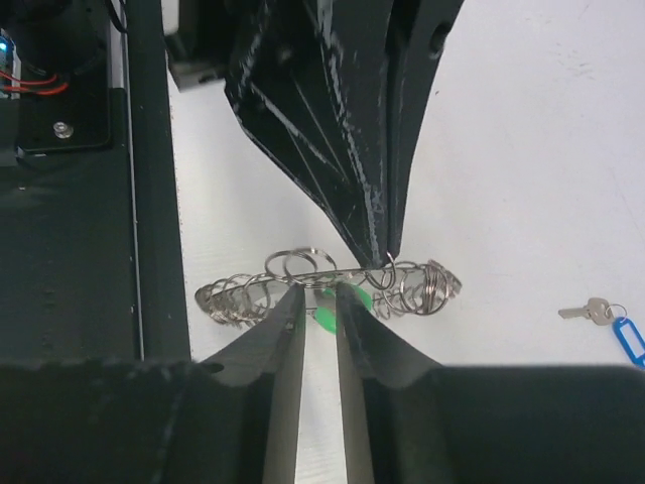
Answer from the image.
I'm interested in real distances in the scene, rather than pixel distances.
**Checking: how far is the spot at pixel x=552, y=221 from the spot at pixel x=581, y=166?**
About 8.1 cm.

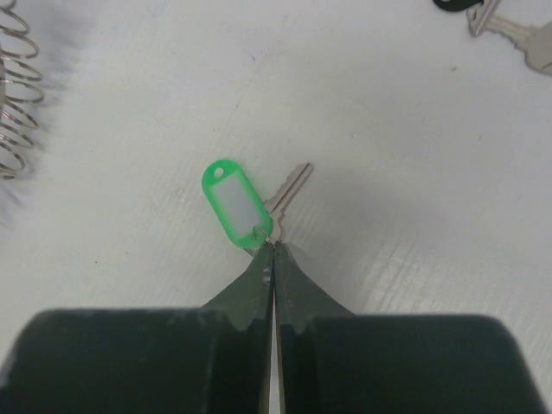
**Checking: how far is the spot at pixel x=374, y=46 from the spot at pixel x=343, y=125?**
About 4.4 cm.

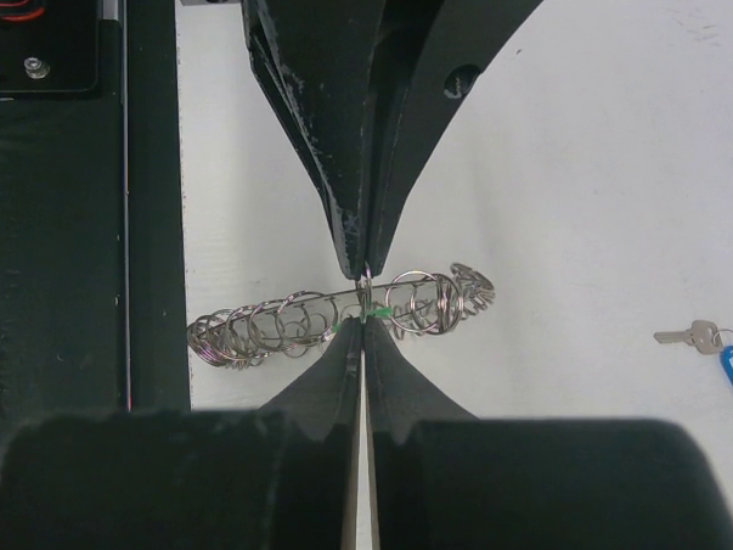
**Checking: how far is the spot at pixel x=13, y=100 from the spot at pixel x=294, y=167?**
About 18.3 cm.

